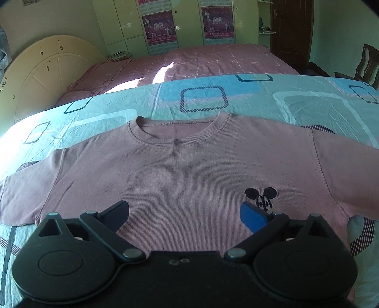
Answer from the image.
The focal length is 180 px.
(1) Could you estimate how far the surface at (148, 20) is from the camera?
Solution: 1.678 m
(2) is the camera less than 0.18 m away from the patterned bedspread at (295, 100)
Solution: Nope
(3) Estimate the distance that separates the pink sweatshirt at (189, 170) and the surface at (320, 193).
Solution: 0.200 m
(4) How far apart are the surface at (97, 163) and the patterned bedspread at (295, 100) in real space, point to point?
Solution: 0.448 m
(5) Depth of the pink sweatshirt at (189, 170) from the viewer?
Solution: 0.258 m
